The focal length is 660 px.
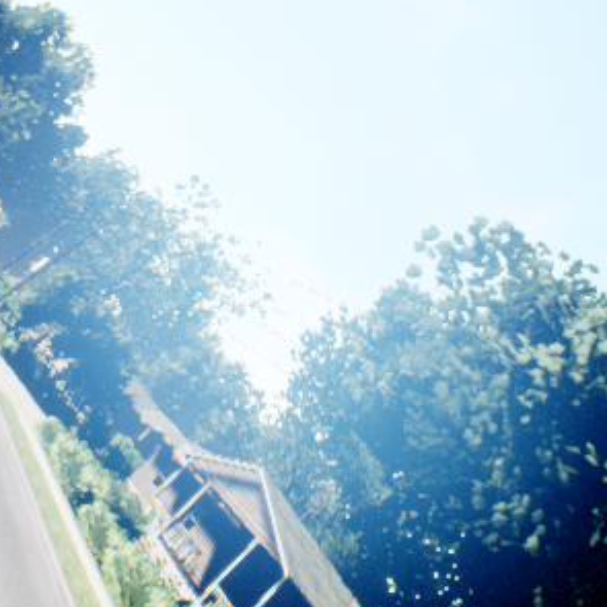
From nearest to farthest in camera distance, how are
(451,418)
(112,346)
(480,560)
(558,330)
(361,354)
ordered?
1. (558,330)
2. (480,560)
3. (451,418)
4. (361,354)
5. (112,346)

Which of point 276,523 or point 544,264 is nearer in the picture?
point 544,264

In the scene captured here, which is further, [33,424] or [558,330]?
[33,424]

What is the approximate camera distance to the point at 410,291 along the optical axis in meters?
17.3

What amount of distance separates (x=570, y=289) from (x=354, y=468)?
848 centimetres

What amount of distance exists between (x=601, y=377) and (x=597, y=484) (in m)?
2.03

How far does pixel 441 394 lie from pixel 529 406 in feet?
10.3

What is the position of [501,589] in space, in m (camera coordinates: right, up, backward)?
(4.57, -6.38, -17.11)

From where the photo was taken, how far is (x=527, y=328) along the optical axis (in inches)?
662

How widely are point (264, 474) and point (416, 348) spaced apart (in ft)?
47.6

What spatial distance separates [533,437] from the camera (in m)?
15.5

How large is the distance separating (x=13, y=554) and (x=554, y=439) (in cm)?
1169

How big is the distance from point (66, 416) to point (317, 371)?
2504 cm

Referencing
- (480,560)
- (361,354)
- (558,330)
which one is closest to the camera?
(558,330)

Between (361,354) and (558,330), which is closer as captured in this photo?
(558,330)

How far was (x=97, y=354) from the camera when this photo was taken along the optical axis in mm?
43717

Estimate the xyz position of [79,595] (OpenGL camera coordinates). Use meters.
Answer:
(-5.46, -6.80, -17.50)

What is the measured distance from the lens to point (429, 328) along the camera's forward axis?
17552 mm

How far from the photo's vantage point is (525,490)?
1712 cm

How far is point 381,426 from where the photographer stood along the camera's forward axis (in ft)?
72.6

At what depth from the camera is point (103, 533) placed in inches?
908

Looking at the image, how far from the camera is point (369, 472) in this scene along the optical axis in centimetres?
1933

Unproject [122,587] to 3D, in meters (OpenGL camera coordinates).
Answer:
(-5.31, -7.94, -21.04)
